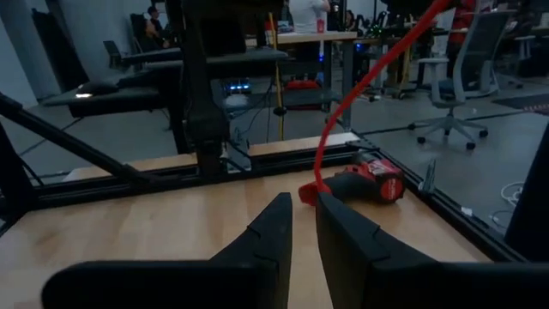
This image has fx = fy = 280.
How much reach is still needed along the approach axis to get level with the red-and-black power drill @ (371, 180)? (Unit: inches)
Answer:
approximately 12.9 in
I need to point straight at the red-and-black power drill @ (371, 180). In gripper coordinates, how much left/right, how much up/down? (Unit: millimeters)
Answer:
146 mm right / 147 mm down
